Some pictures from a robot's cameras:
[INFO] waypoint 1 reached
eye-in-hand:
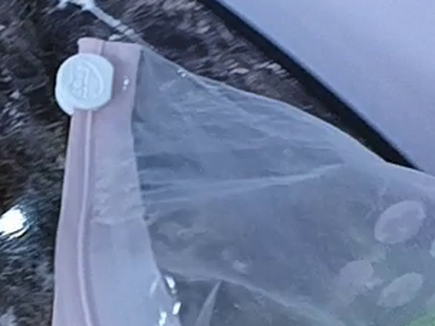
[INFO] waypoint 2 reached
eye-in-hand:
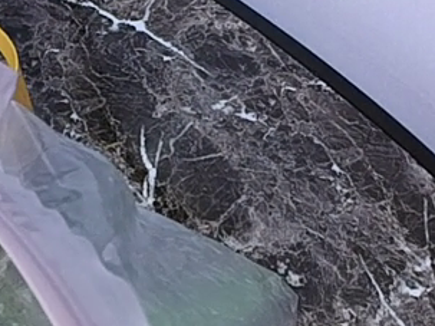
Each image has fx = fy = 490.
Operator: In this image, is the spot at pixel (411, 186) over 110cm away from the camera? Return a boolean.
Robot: false
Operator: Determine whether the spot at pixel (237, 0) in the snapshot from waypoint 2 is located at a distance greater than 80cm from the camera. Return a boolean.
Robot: false
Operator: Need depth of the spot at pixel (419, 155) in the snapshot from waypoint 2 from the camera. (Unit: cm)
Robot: about 46.0cm
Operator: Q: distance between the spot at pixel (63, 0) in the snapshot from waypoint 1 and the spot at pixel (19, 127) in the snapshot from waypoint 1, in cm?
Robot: about 15.9cm
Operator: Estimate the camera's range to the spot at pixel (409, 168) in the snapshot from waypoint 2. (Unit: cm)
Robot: about 44.3cm
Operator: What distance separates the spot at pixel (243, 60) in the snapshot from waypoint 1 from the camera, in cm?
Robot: about 46.8cm
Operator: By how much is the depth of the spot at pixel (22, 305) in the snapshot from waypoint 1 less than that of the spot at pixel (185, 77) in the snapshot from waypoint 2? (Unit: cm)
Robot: 14.1cm
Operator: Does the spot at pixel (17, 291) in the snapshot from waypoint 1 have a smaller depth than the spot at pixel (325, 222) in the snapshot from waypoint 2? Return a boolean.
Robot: true
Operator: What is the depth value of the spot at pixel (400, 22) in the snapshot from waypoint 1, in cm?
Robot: about 37.4cm
